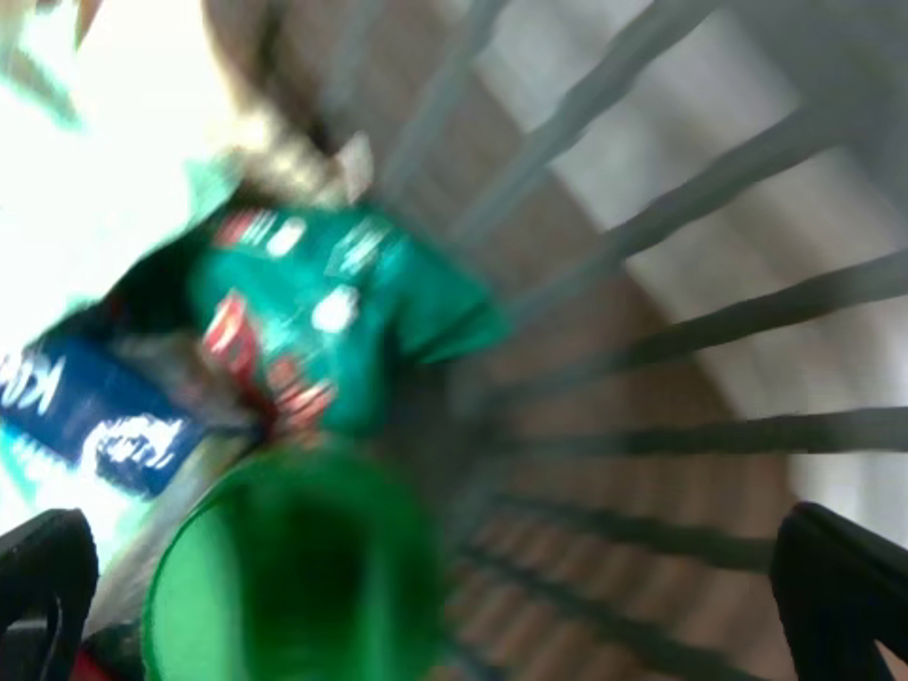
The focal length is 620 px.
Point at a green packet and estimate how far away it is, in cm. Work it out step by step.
Pixel: (328, 301)
Endpoints: (229, 371), (413, 238)
Span in the image = sqrt((413 - 229)^2 + (371 - 238)^2) = 227 px
Physical span ≈ 8.2 cm
Distance = focal length * physical span / span in the image = 620 * 8.2 / 227 = 22.4 cm
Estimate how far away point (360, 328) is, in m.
0.21
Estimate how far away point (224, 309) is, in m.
0.21
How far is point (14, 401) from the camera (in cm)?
17.2
